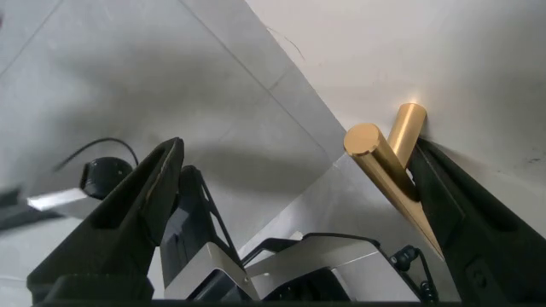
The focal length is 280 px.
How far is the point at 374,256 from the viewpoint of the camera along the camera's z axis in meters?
0.668

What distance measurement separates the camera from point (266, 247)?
767mm

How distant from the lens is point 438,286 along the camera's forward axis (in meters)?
0.640

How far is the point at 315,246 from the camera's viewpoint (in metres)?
0.710

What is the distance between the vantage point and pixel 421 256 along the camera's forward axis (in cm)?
67.6

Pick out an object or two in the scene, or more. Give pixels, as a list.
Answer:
- gold bar handle (379, 150)

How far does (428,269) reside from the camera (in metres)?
0.664

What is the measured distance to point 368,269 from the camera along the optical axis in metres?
0.656

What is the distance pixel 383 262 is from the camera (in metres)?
0.656
